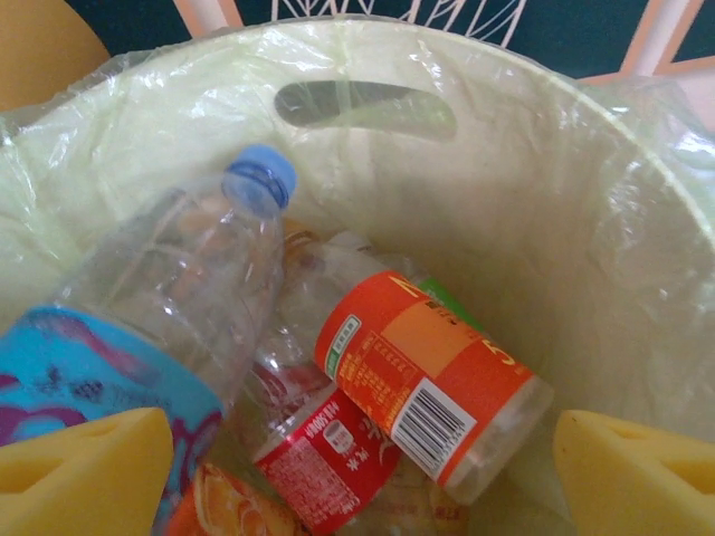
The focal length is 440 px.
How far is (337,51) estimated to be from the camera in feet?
0.612

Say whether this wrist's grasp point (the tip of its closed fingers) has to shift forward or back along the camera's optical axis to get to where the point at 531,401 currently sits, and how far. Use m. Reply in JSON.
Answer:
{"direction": "forward", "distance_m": 0.063}

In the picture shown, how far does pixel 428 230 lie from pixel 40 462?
207 millimetres

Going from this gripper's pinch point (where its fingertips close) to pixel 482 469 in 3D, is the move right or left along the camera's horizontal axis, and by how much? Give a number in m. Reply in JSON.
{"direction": "right", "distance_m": 0.043}

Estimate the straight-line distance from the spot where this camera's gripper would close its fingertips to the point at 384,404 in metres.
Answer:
0.085

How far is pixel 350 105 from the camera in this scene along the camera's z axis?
0.203 meters

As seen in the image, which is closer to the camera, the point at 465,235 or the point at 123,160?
the point at 123,160

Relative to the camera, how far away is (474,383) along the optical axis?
161mm

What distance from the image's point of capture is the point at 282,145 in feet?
0.745

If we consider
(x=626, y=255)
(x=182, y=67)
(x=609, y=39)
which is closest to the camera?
(x=626, y=255)

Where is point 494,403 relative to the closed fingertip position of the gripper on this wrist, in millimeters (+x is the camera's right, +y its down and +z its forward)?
(48, 13, 62)

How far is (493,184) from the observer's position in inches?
7.57

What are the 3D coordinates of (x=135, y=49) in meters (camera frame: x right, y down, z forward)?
(-0.171, -0.172, 0.341)

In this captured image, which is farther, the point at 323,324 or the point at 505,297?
the point at 505,297

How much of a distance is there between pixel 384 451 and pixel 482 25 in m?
0.320

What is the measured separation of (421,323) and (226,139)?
12.8cm

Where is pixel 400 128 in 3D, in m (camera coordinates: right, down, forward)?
(0.021, -0.065, 0.203)

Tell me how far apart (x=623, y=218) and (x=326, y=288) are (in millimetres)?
124

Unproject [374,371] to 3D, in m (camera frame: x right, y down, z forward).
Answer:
(0.008, 0.041, 0.179)

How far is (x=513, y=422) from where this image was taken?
0.154 meters

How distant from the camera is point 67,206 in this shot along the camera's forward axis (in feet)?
0.637

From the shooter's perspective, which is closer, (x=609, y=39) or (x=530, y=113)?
(x=530, y=113)

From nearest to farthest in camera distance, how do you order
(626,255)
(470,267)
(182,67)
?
(626,255) < (182,67) < (470,267)

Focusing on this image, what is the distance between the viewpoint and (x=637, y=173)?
0.415 ft

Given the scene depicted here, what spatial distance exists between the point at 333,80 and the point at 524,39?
0.789 feet

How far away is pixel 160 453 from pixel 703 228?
138 millimetres

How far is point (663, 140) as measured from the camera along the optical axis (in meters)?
0.127
